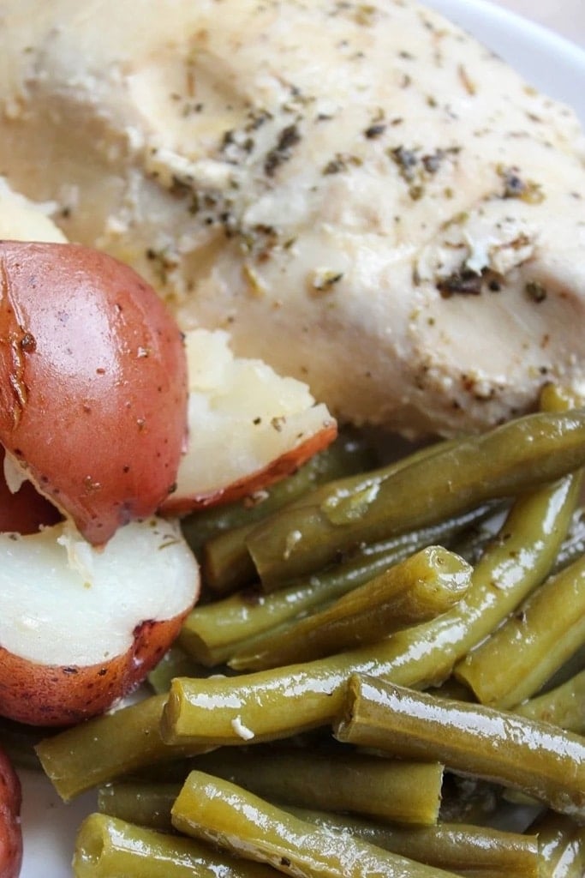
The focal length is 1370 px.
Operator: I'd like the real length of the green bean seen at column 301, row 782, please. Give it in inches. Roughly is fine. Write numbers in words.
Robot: two inches
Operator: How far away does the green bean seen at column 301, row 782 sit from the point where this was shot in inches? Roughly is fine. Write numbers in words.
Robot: eight inches
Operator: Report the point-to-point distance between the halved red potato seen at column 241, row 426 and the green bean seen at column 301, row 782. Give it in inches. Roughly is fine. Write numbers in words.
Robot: two inches
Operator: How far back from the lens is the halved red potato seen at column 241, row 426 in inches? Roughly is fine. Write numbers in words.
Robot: eight inches
